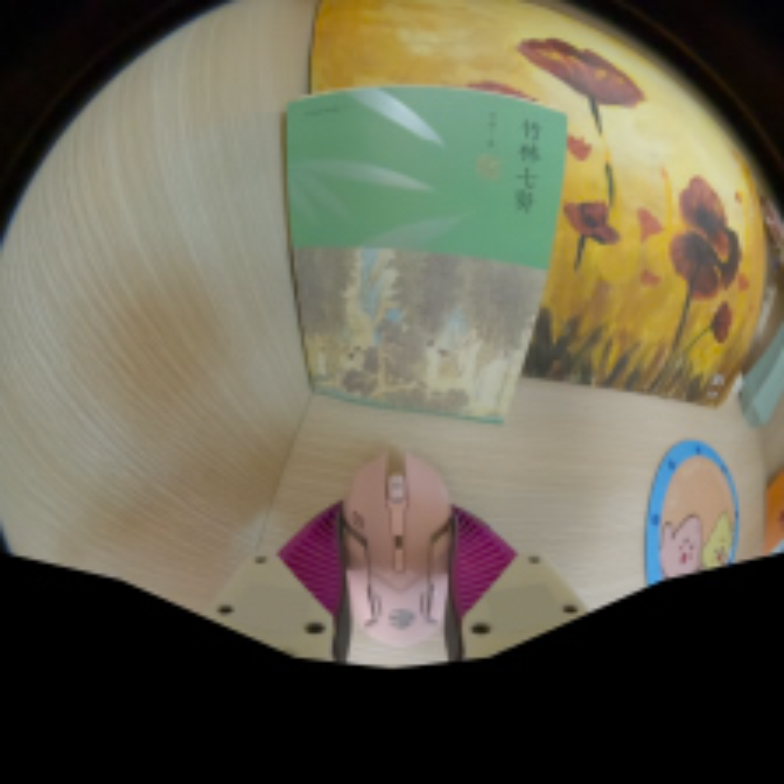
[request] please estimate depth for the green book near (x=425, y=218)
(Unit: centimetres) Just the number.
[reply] 15.5
